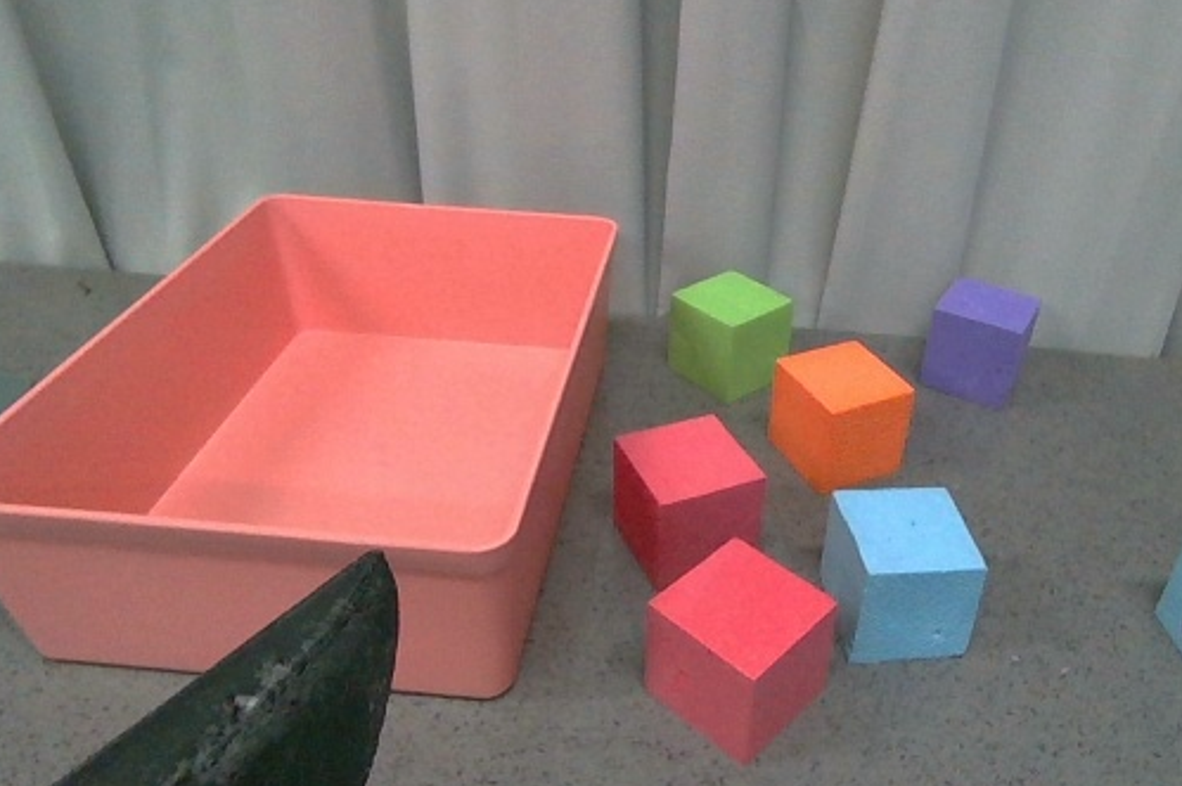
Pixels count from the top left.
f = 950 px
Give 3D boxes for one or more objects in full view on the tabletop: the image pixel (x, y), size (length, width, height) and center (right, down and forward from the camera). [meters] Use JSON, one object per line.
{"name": "red cube", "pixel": [740, 645], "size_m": [0.062, 0.060, 0.060], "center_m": [0.066, 0.119, 0.411]}

